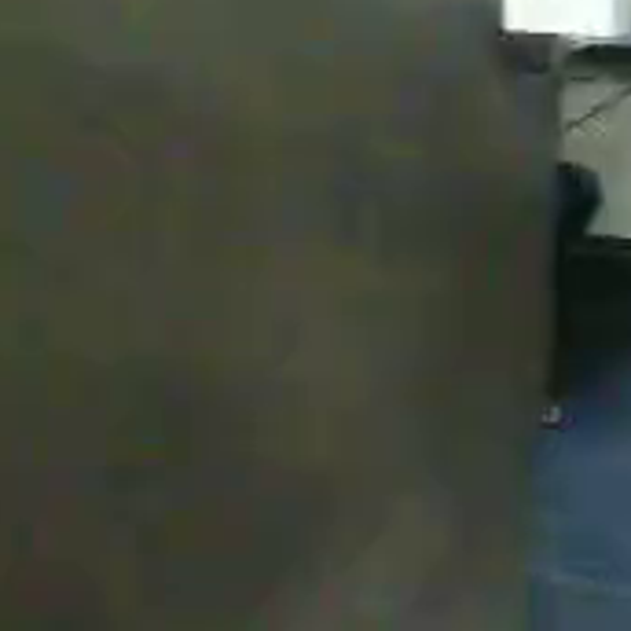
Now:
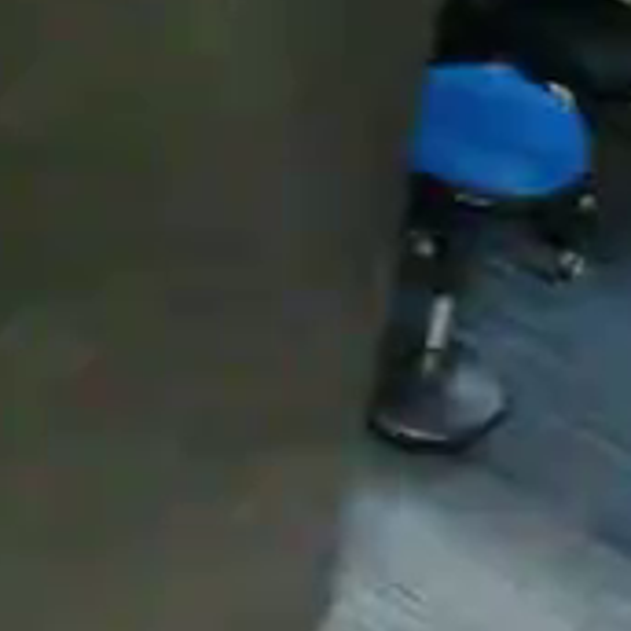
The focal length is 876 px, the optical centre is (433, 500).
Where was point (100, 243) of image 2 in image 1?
out of view
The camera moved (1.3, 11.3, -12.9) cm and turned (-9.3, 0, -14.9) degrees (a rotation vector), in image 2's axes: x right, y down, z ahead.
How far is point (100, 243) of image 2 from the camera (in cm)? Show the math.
Match in image 1: out of view, so can't triangulate
Depth: about 40.3 cm
